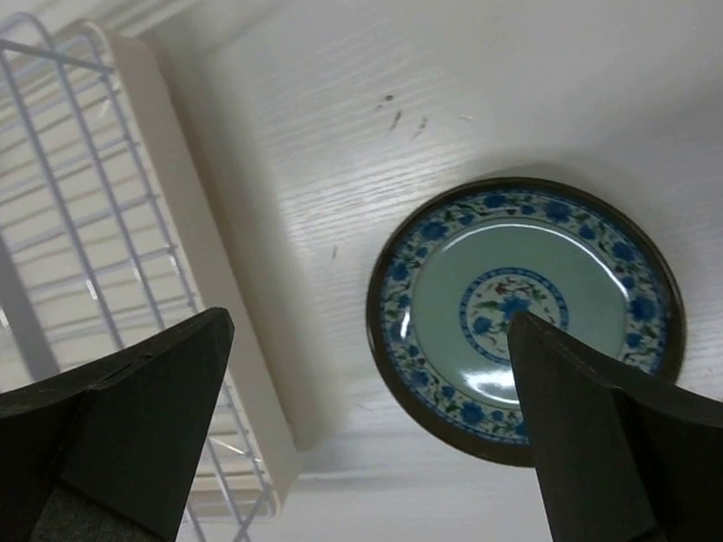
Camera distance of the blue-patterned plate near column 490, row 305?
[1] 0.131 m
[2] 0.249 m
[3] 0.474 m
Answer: 2
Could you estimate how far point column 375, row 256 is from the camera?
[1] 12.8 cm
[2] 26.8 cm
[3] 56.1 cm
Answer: 2
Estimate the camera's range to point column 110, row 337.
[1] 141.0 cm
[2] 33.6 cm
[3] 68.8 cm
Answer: 2
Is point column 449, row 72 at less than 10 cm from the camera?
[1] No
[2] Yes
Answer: 1
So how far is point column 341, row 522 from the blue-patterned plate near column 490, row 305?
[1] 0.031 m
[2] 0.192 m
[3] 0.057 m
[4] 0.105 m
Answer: 2
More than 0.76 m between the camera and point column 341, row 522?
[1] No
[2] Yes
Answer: 1
